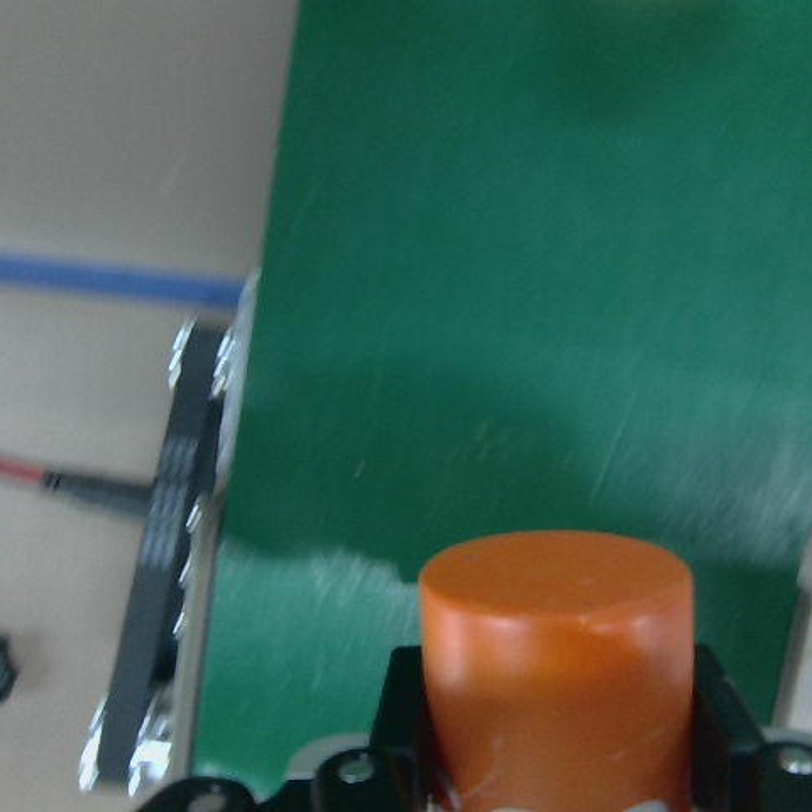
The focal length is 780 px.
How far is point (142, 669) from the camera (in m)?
0.206
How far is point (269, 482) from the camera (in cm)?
19.5
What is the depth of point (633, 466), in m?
0.198
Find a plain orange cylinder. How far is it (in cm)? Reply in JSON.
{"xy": [560, 630], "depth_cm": 11.8}
